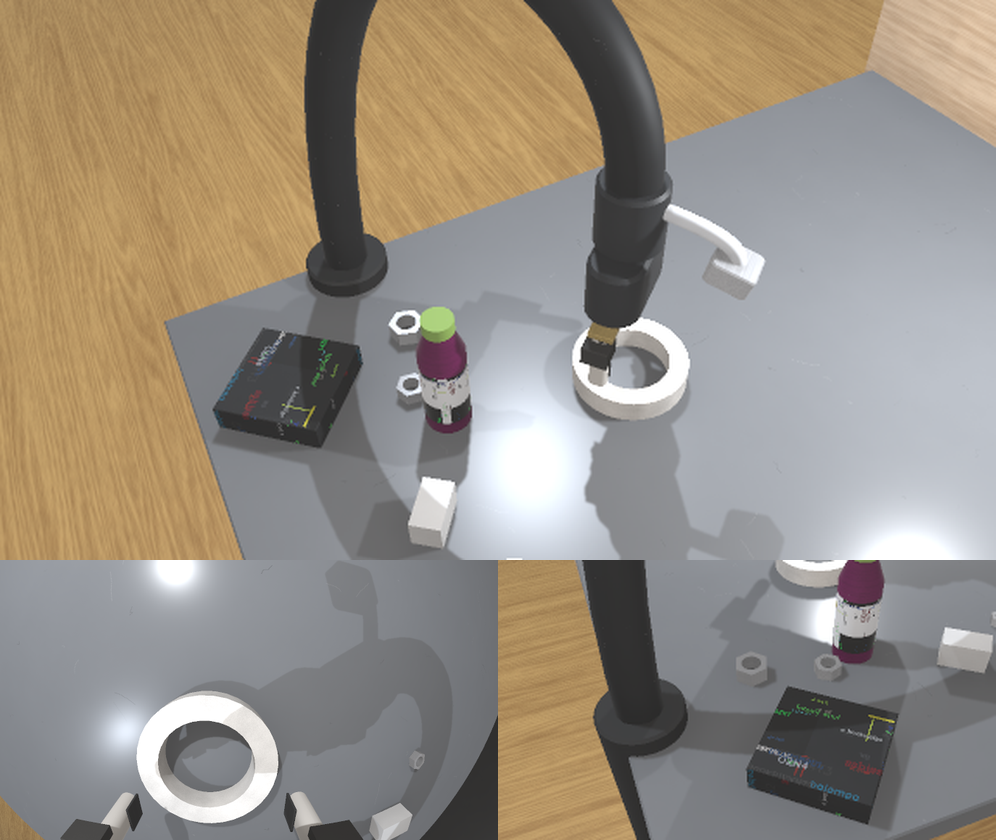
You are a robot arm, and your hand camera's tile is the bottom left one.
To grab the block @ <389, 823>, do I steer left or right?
right
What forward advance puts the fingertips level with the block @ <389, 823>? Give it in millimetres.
32mm
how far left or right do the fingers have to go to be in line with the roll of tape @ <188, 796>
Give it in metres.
left 0.023m
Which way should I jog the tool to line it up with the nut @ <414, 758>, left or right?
right
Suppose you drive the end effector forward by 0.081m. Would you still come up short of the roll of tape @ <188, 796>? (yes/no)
no
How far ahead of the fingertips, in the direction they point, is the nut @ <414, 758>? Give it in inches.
1.8in
